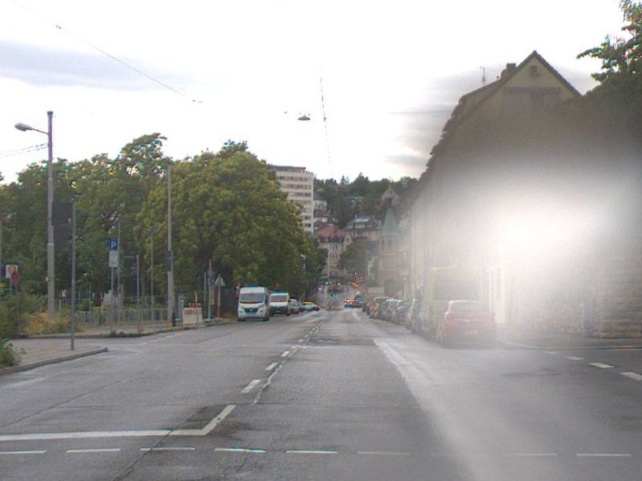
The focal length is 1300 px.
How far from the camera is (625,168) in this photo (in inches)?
1587

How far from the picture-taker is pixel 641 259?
127 feet

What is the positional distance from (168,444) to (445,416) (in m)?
4.47

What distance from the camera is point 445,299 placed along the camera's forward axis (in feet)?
149

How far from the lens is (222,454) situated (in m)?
12.3

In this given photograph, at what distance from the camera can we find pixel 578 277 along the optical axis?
44520mm

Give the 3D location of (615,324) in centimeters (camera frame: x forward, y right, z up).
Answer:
(3906, 897, -245)

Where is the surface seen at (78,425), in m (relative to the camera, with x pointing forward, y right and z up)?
(15.37, -2.84, -2.07)

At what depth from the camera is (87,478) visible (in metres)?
10.8

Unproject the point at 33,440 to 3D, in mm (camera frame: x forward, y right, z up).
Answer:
(13759, -3010, -2005)

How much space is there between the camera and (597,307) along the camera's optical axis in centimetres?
4055

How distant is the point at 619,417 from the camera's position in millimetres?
16209

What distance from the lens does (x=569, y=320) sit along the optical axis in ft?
149

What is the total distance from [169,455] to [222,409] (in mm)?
5031
